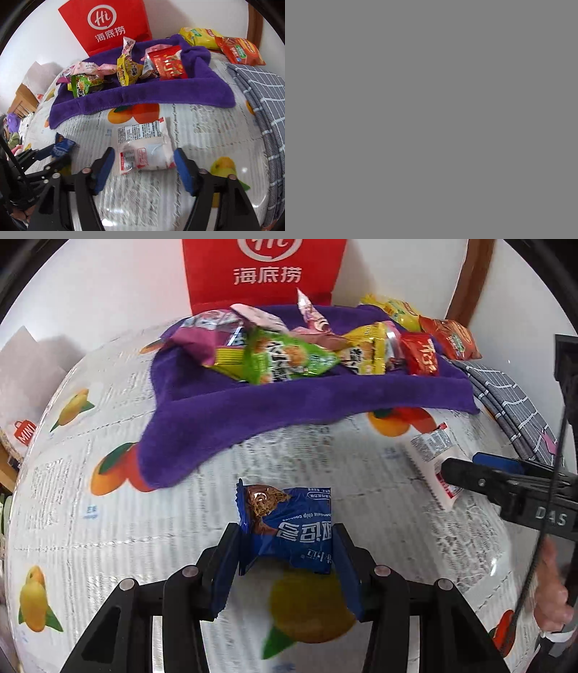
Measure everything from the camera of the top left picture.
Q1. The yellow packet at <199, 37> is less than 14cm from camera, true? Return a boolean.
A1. false

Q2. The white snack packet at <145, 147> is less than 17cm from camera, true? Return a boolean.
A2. true

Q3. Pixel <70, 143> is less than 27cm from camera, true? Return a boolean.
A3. true

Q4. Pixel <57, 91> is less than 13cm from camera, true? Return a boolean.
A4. false

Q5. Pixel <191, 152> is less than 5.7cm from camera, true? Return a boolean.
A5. false

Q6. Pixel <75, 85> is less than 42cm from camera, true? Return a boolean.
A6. true

